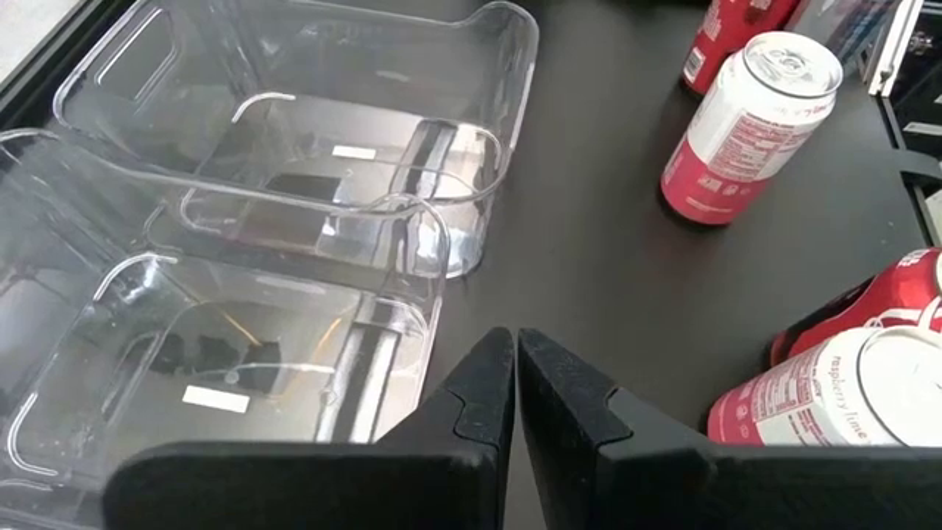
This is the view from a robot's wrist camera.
(1) Should the gripper move up or down in the image if it needs to get away from the raspberry can at pixel (767, 105)?
Solution: down
(2) On screen, is the red cola can at pixel (894, 301) positioned down or up compared with the raspberry can at pixel (767, 105)?
Solution: down
(3) Can you say whether the raspberry can at pixel (767, 105) must move left to come in line with the gripper, which is not moving? Write 1 for yes and 0 for no.
Solution: 1
(4) Which lateral direction should the red cola can at pixel (894, 301) be displaced in so that it is horizontally centred in the frame, the camera remaining stationary?
Solution: left
